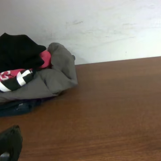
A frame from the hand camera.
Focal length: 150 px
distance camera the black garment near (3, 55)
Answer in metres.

0.411 m.

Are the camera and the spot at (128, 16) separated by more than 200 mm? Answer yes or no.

Yes.

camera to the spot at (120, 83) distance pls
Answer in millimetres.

455 mm.

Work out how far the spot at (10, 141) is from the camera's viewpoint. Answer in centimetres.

8.6 cm.

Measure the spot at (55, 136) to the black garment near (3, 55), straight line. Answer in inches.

10.3 in.

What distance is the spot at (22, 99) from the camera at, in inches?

15.4 in.

